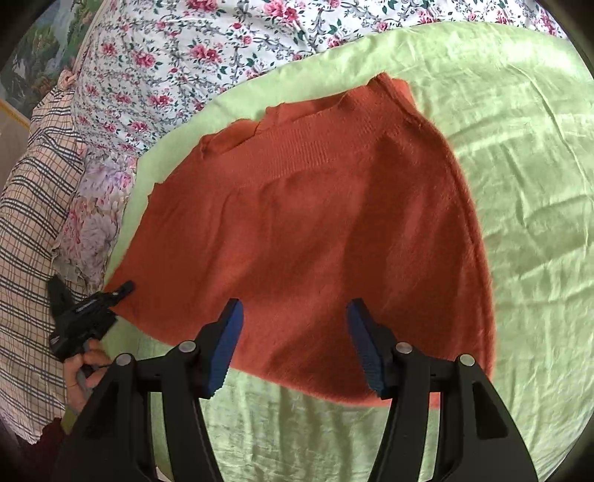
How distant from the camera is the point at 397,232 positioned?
14.9 centimetres

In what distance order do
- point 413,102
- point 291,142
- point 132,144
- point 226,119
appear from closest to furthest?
1. point 413,102
2. point 291,142
3. point 226,119
4. point 132,144

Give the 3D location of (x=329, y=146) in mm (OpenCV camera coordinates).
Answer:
(34, -98, 211)

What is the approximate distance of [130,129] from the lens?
0.421 metres

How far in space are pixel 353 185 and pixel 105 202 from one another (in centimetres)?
70.0

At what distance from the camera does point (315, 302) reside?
16.8cm

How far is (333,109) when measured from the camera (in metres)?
0.200

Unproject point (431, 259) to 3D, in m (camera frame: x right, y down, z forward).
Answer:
(0.087, 0.009, 0.128)

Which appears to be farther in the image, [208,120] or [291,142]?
[208,120]

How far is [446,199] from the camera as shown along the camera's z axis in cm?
12.8

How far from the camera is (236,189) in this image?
0.861 ft

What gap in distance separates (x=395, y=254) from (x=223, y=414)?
0.756 feet

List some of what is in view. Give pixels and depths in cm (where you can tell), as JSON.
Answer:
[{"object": "green sheet", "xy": [520, 185]}, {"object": "orange knitted garment", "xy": [316, 223], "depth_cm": 19.9}, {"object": "floral bedcover", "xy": [186, 56]}, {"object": "plaid cloth", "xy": [30, 223]}]

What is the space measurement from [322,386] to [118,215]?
70.5 cm

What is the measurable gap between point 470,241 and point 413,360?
0.301 ft

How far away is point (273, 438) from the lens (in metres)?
0.154

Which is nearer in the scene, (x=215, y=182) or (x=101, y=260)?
(x=215, y=182)

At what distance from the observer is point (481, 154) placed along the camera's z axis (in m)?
0.132
